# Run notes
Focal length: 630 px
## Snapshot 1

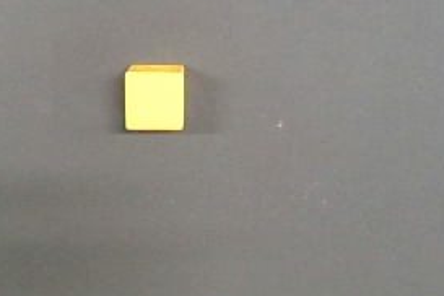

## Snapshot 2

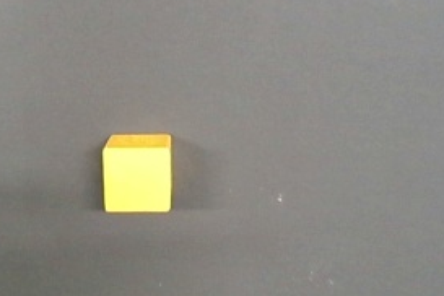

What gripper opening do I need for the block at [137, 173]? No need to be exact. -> Roughly 2 inches
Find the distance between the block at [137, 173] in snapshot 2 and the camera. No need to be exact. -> Roughly 19 inches
